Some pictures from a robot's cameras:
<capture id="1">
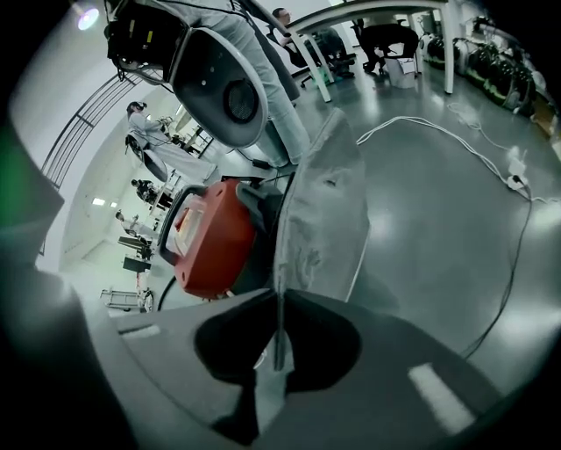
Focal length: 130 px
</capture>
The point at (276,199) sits eighteen centimetres from the camera.
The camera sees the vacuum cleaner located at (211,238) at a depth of fourteen centimetres.
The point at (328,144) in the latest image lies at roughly thirteen centimetres from the camera.
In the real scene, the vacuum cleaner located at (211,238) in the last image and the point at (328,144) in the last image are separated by seventeen centimetres, point to point.
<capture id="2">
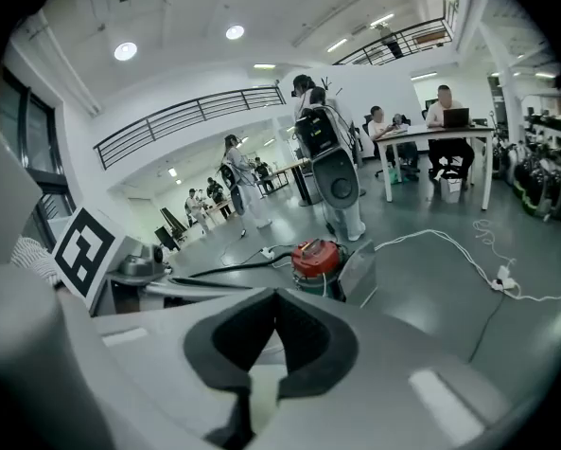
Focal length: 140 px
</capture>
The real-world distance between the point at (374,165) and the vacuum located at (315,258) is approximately three hundred fifty-four centimetres.
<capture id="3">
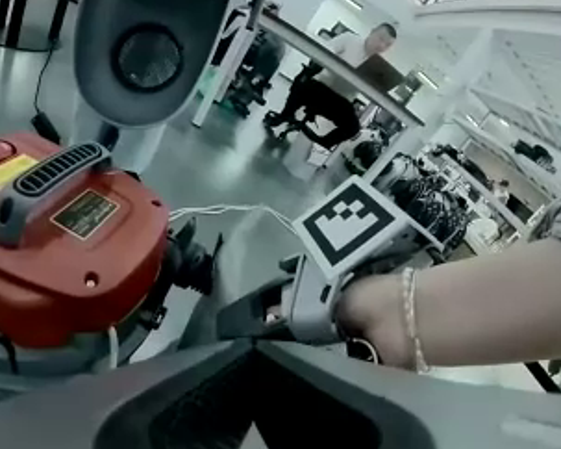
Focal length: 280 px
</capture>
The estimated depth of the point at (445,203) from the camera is two hundred twenty-one centimetres.
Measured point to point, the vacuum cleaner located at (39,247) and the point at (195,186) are ninety-seven centimetres apart.
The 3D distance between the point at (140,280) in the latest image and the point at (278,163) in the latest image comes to one hundred sixty-eight centimetres.
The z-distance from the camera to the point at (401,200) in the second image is one hundred forty-three centimetres.
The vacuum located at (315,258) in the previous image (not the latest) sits sixty-six centimetres from the camera.
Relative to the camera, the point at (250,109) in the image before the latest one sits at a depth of three hundred sixty-five centimetres.
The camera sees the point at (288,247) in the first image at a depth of twelve centimetres.
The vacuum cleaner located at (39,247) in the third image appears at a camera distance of seventeen centimetres.
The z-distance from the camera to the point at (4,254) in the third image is fifteen centimetres.
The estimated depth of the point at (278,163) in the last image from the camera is one hundred eighty-four centimetres.
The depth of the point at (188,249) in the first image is fifteen centimetres.
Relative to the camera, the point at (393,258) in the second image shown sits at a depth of ninety centimetres.
